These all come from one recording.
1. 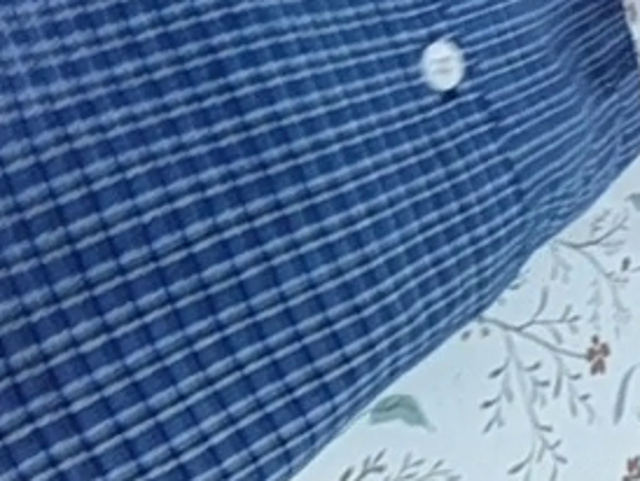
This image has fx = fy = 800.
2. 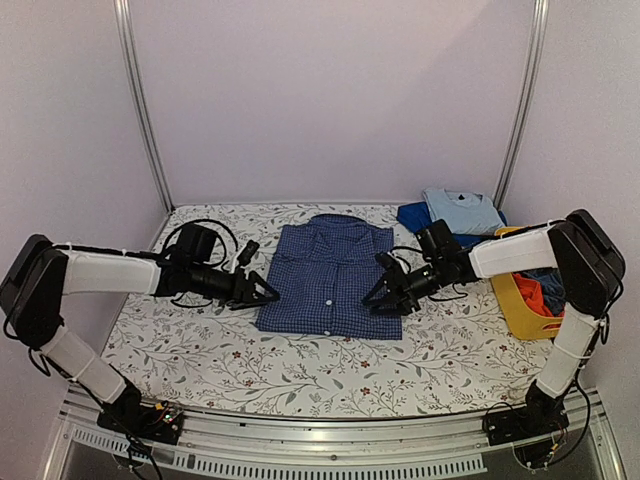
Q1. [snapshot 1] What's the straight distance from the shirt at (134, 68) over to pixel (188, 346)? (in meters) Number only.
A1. 0.056

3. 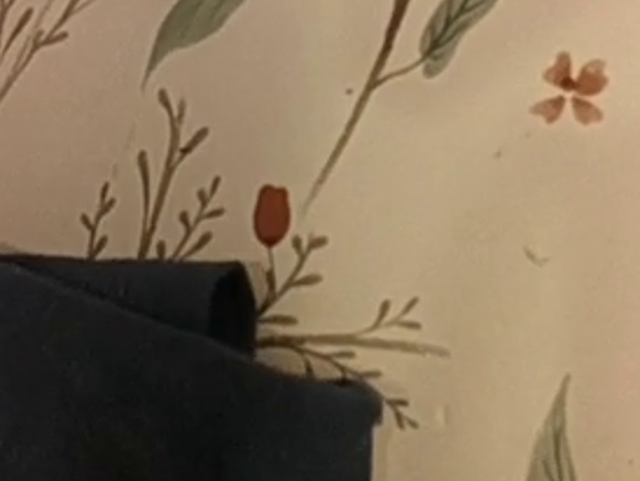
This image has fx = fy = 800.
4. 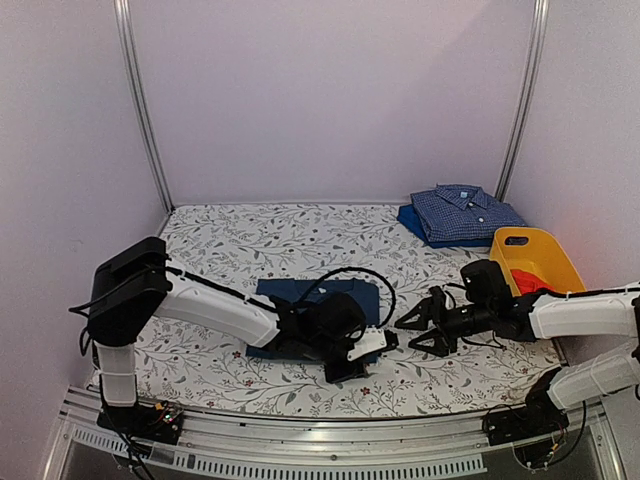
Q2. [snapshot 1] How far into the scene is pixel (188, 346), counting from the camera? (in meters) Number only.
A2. 0.154

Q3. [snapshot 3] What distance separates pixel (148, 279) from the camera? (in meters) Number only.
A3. 0.107

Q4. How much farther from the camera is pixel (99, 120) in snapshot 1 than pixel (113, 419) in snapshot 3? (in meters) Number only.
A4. 0.052

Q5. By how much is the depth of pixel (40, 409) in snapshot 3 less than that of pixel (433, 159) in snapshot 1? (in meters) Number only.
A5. 0.095

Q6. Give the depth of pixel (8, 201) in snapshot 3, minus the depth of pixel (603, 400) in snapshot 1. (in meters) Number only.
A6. -0.190

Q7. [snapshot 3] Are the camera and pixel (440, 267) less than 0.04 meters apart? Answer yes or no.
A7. no

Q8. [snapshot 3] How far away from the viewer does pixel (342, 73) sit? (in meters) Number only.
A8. 0.111

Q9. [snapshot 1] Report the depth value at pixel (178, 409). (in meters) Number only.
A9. 0.151

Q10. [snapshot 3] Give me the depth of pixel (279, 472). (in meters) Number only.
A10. 0.095

